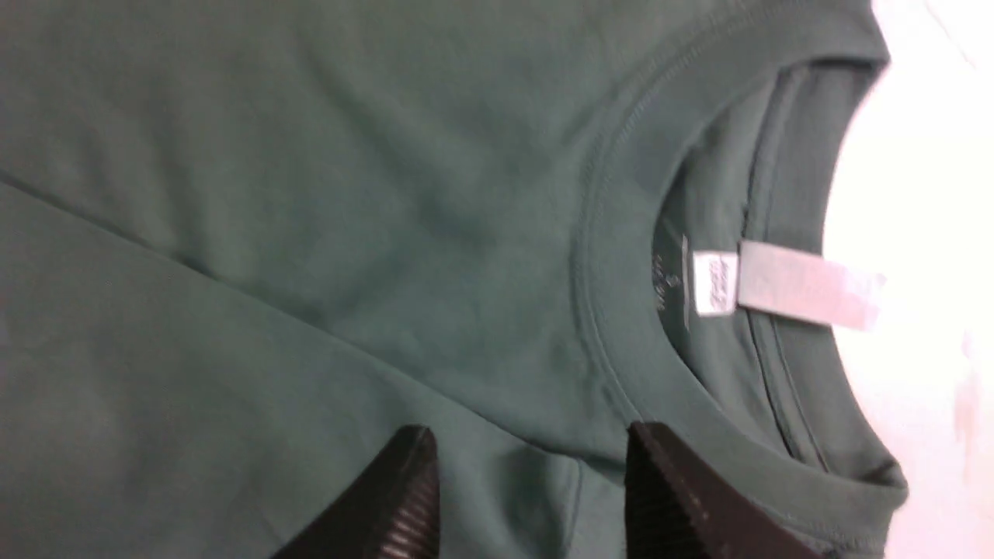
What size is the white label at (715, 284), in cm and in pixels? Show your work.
Actual span ≈ 2.2 cm
Endpoints: (715, 251), (715, 315)
Span in pixels = 315 - 251 = 64 px
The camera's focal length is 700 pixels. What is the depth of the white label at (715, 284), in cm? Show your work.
Distance = focal length × actual span / span in pixels = 700 × 2.2 / 64 = 24.1 cm
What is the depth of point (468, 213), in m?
0.24
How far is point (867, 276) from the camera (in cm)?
25.8
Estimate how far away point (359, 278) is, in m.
0.24
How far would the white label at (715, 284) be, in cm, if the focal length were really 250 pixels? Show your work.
Distance = focal length × actual span / span in pixels = 250 × 2.2 / 64 = 8.6 cm
